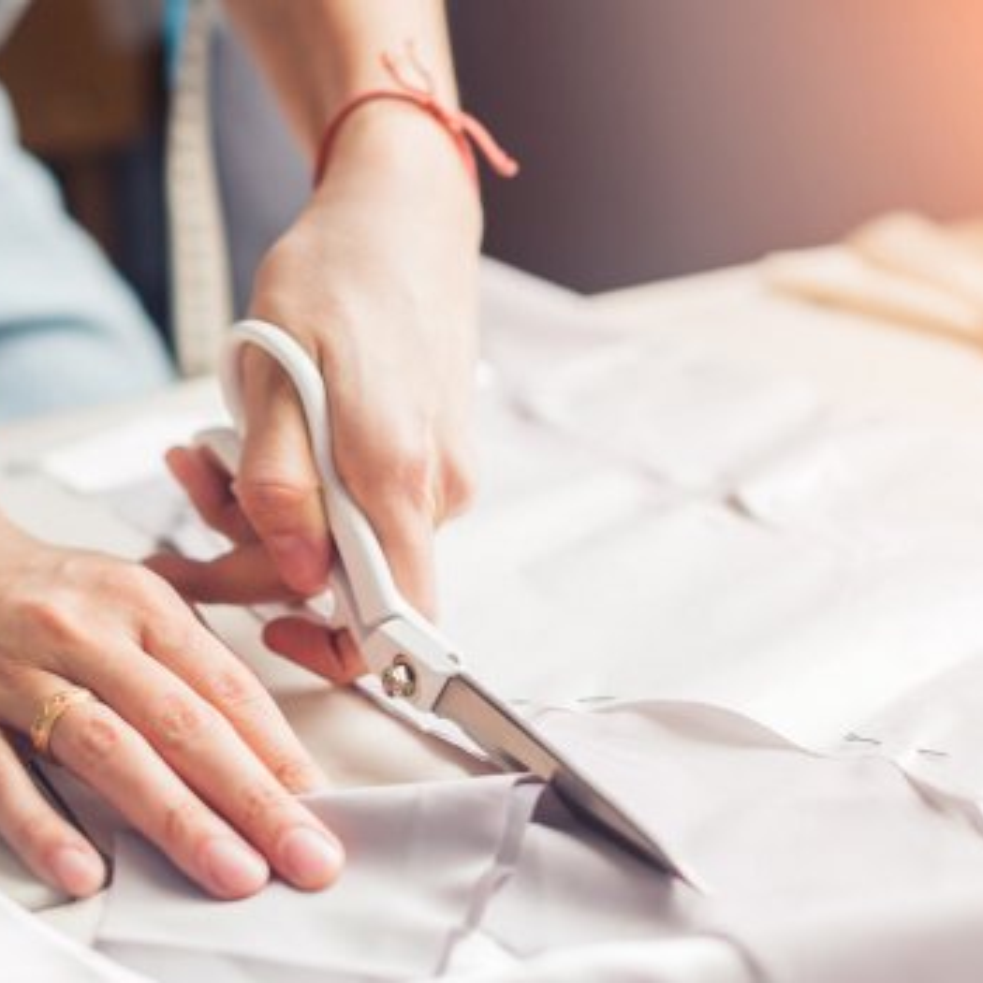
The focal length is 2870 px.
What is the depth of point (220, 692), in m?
0.826
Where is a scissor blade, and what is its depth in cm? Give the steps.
Pixel: (546, 765)
Endpoints: (445, 689), (697, 883)
Span in the image = √((697 - 445)² + (883 - 689)²) = 318 px
Actual span ≈ 8.8 cm
Distance = focal length × actual span / span in the image = 2870 × 8.8 / 318 = 79.4 cm
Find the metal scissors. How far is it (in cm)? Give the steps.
Pixel: (408, 630)
Endpoints: (223, 360), (689, 883)
Span in the image = √((689 - 223)² + (883 - 360)²) = 700 px
Actual span ≈ 20.1 cm
Distance = focal length × actual span / span in the image = 2870 × 20.1 / 700 = 82.4 cm
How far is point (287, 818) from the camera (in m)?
0.782
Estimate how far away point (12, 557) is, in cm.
86.7
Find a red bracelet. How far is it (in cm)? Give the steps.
Pixel: (433, 108)
Endpoints: (346, 102), (518, 161)
Span in the image = √((518 - 346)² + (161 - 102)²) = 182 px
Actual span ≈ 6.2 cm
Distance = focal length × actual span / span in the image = 2870 × 6.2 / 182 = 97.8 cm
